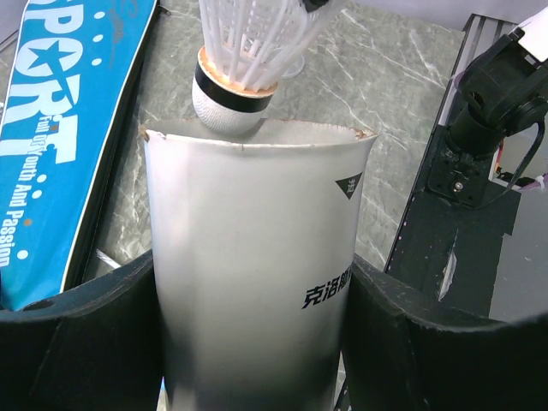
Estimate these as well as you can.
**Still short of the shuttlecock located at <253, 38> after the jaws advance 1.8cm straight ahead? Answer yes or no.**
No.

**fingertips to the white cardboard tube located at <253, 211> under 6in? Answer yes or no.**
Yes.

